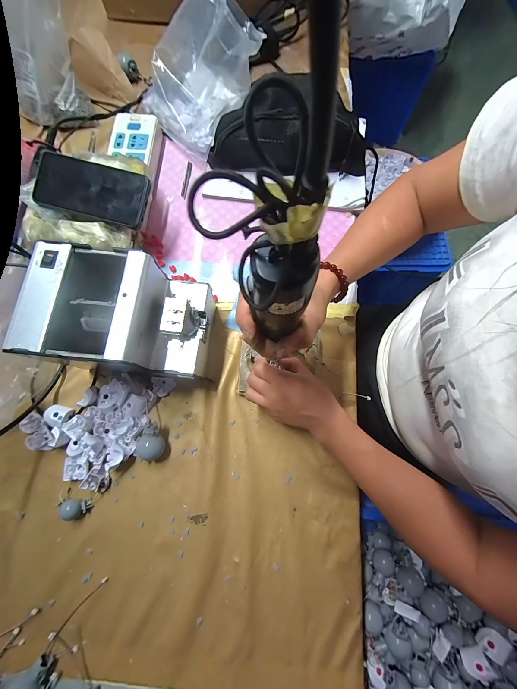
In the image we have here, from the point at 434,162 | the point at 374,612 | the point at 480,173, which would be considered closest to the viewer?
the point at 480,173

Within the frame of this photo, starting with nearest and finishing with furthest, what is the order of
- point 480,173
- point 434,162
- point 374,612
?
point 480,173 < point 434,162 < point 374,612

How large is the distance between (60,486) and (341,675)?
443 millimetres

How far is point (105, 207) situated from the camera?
0.377 metres

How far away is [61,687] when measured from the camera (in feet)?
1.041

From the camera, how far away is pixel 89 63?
50.9 cm

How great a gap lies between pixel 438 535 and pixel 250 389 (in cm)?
23.7

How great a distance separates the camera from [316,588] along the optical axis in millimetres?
344

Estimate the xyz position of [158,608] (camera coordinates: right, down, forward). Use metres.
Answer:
(-0.129, 0.340, 0.330)

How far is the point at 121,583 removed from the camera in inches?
13.27

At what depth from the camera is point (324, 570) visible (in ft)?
1.138

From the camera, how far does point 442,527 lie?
0.818ft

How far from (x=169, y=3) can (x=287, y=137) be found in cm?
58.1

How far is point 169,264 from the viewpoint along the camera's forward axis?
0.443m

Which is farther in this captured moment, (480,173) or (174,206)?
(174,206)

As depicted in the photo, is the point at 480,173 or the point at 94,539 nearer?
the point at 480,173

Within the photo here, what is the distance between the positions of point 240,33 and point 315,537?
0.750m

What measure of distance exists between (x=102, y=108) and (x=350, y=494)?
891 mm

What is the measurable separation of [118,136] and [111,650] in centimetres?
79.5

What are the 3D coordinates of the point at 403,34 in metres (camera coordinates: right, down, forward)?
(0.553, -1.181, 0.977)

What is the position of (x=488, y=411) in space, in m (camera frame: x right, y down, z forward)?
(0.158, 0.046, 0.176)

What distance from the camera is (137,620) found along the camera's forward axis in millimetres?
328

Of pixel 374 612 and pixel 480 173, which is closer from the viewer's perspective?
pixel 480 173
